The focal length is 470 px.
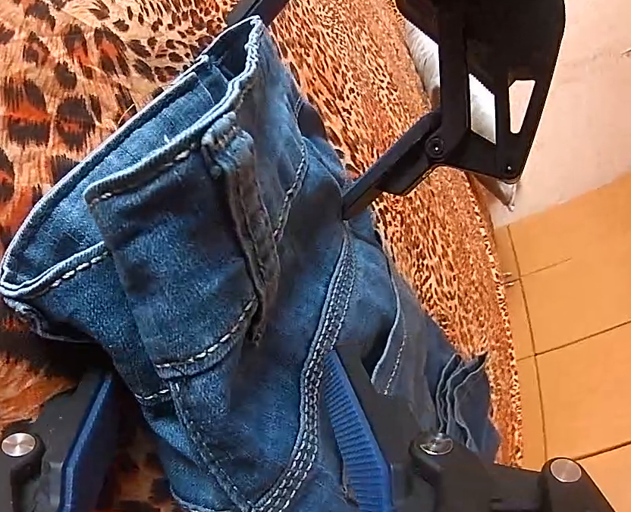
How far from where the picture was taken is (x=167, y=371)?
100 mm

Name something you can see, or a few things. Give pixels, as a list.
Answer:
- pants (252, 304)

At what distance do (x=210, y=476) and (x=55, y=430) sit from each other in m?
0.04

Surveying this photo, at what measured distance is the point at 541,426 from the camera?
113.0 centimetres

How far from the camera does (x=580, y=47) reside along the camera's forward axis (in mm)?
1532

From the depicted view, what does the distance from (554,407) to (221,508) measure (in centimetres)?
131.9

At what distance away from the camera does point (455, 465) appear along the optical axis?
86 millimetres

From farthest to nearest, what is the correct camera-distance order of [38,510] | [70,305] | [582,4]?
1. [582,4]
2. [70,305]
3. [38,510]

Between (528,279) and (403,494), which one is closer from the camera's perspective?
(403,494)

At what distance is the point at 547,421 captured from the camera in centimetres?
112.8

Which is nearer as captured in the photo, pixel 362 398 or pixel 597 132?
pixel 362 398

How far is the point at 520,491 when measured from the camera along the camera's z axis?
82 mm

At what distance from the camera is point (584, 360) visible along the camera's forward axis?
1212 mm

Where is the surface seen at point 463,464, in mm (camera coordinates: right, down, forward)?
(33, 43, 86)

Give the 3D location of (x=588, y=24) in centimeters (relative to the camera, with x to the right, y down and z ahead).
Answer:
(116.8, -88.6, 147.6)

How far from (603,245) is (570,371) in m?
0.60

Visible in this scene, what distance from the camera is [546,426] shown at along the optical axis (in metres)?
1.11
